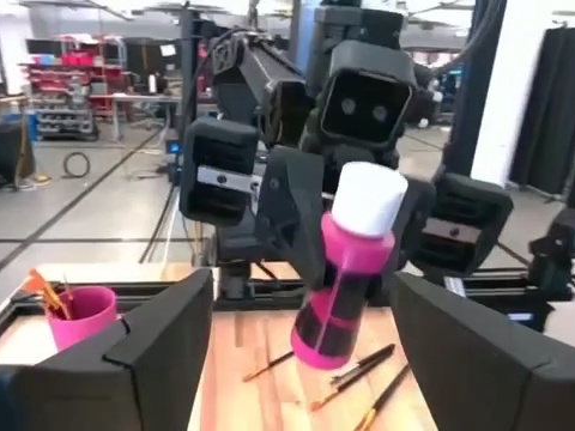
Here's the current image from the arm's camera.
From the viewpoint of this photo, the surface at <65, 98> is 4.60 m away.
The depth of the surface at <383, 72> is 0.21 m.
Seen from the camera, the surface at <60, 43> lies at a depth of 4.42 m.
The camera sees the surface at <491, 79> at a depth of 0.59 m.
Of the surface at <59, 211> and the surface at <7, 102>, the one in front from the camera's view is the surface at <59, 211>.
From the viewpoint of this photo, the surface at <164, 87> is 4.83 m away.
